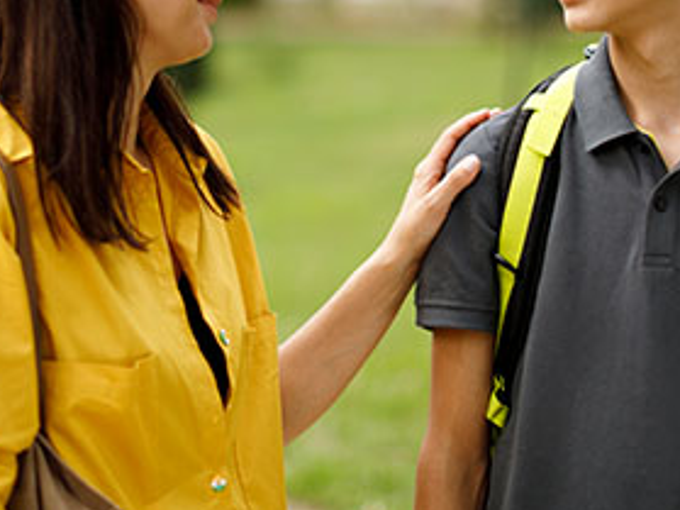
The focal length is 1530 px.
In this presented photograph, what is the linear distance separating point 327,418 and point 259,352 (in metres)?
5.27

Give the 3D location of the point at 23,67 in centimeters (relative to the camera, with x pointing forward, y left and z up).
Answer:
(208, 44, 26)

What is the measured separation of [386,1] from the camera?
44674 mm

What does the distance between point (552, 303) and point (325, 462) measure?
15.3 ft

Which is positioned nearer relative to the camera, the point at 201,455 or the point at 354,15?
the point at 201,455

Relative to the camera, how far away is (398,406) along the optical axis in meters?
7.84

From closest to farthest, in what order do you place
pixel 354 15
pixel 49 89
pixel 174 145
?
1. pixel 49 89
2. pixel 174 145
3. pixel 354 15

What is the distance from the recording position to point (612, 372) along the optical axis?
7.44 ft

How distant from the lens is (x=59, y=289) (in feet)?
6.70

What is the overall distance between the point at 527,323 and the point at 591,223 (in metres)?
0.18

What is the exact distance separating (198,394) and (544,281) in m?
0.55

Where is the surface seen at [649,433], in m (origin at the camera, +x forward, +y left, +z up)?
(2.25, -0.45, -0.26)

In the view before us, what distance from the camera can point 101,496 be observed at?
6.67ft

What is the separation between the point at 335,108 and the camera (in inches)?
875

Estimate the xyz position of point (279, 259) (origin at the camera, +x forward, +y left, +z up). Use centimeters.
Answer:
(1162, 46, -4)

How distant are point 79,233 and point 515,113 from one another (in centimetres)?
77

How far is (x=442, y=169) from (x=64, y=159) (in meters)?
0.74

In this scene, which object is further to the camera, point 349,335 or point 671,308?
point 349,335

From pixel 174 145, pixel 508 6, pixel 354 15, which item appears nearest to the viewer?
pixel 174 145

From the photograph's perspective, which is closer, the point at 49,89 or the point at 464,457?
the point at 49,89

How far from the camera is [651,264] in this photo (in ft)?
7.33

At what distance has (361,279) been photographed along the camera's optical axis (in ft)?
8.84

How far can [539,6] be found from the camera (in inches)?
1066
